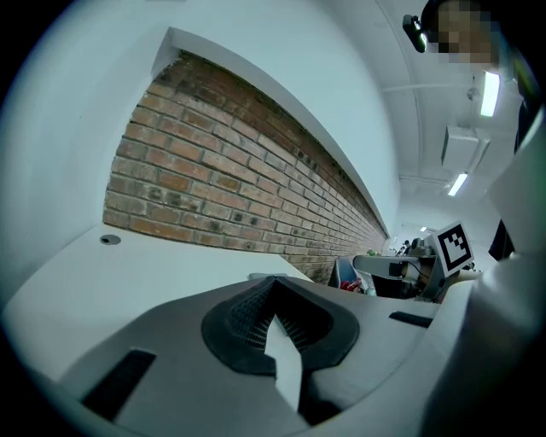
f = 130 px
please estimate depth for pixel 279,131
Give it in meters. 0.554
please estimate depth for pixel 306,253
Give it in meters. 0.878
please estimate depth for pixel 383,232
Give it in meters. 2.962
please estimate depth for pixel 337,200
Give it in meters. 0.976
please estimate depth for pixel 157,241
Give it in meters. 0.348
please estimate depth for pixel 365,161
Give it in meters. 0.859
